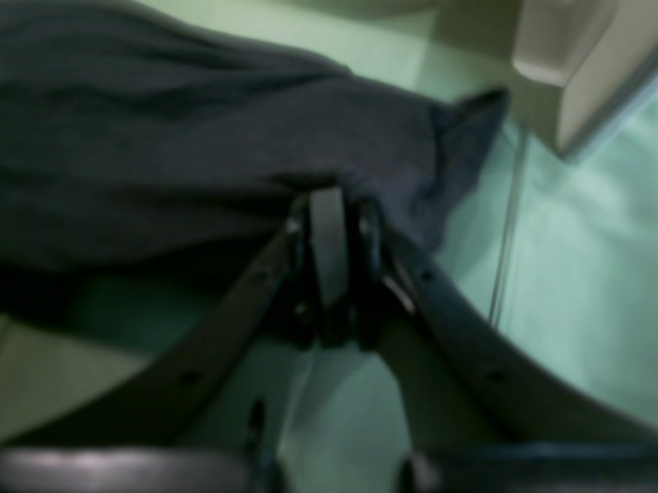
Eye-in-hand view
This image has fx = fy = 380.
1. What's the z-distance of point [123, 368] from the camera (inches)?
Around 9.8 inches.
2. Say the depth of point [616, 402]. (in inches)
Roughly 10.6 inches.
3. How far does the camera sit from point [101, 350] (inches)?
About 9.8 inches from the camera.
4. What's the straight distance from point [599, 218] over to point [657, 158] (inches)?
About 4.5 inches apart.
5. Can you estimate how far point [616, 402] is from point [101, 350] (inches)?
14.5 inches
